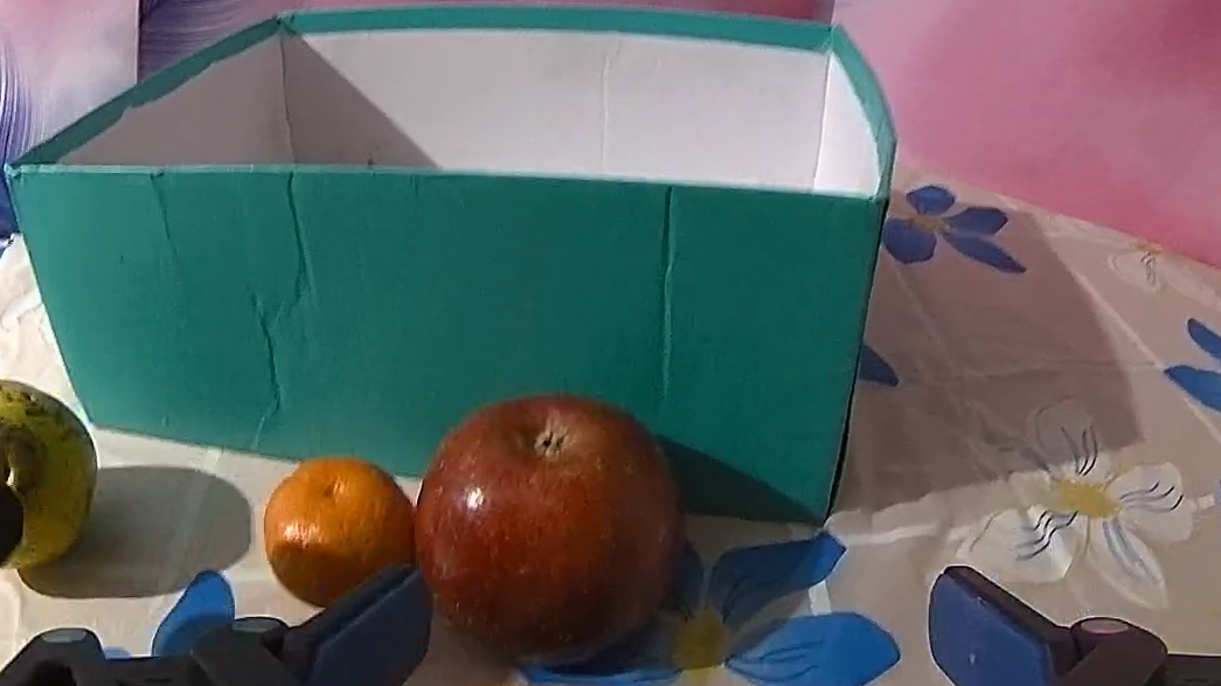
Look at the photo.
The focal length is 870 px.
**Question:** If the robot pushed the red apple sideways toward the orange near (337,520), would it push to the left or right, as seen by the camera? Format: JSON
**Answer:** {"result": "left"}

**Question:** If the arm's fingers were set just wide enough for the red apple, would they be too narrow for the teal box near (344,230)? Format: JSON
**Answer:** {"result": "yes"}

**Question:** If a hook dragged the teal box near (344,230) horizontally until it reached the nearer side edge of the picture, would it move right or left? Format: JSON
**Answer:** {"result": "left"}

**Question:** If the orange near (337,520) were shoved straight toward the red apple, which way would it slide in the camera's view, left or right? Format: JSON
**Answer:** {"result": "right"}

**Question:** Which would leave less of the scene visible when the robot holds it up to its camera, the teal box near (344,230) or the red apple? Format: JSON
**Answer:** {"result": "the teal box"}

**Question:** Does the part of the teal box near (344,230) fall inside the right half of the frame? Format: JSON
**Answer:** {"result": "no"}

